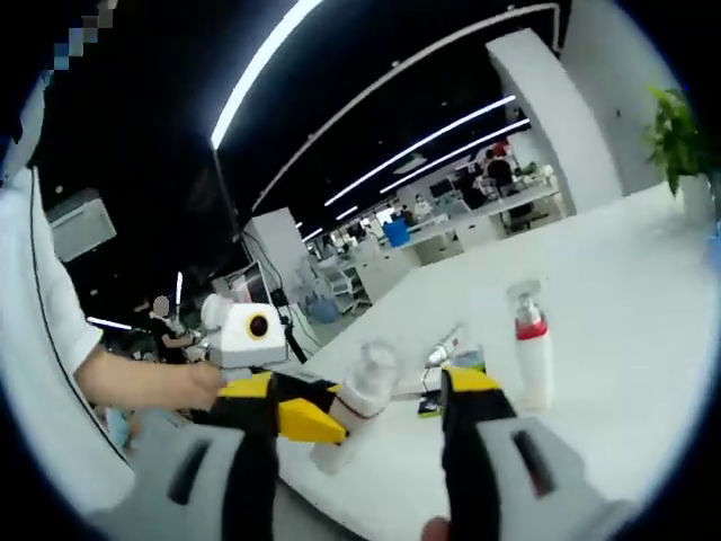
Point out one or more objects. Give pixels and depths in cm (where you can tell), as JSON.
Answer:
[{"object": "bottle", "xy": [358, 395], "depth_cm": 12.2}, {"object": "table", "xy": [614, 327]}, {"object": "sachet", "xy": [430, 402], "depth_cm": 31.8}]

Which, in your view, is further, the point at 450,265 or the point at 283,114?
the point at 283,114

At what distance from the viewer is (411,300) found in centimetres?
86.3

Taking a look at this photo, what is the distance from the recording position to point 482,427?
0.177 feet

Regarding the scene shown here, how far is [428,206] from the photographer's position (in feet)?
17.840

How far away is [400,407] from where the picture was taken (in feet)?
1.130

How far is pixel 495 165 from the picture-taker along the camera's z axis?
10.815 ft

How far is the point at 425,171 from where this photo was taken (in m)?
5.688

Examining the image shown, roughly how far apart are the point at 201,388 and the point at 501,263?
883 mm

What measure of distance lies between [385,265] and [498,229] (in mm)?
1508

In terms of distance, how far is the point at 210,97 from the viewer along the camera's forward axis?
4.781ft

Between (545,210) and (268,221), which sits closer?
(545,210)

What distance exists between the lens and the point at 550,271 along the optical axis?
475mm

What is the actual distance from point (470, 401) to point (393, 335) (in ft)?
1.940

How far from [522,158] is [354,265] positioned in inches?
191.75

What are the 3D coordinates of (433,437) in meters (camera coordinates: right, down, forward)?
(0.102, 0.229, 0.248)

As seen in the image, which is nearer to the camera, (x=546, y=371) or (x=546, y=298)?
(x=546, y=371)

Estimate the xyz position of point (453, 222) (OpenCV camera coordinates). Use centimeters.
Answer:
(121.4, -59.4, 279.8)
